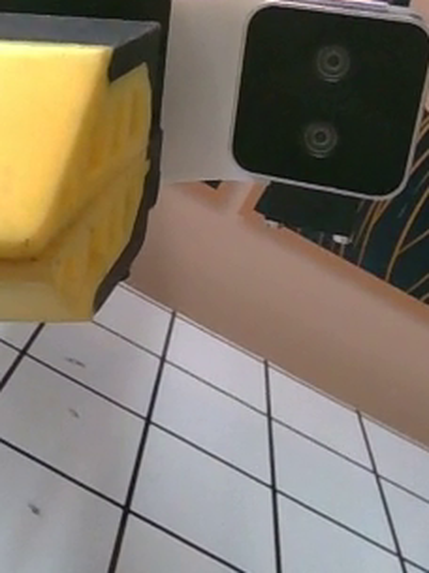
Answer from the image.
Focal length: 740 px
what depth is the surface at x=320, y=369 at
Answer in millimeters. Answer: Around 796 mm.
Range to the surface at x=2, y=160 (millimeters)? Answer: Around 102 mm.
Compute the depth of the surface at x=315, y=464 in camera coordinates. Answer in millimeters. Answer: Around 615 mm.
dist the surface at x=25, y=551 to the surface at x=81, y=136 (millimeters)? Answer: Around 316 mm.
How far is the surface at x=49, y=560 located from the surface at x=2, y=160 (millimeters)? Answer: Around 322 mm.
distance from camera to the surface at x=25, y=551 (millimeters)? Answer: Around 376 mm.
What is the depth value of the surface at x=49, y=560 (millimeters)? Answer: Around 381 mm.
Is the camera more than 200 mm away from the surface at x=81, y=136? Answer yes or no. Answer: No.
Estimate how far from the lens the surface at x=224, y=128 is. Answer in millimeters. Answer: Around 177 mm.
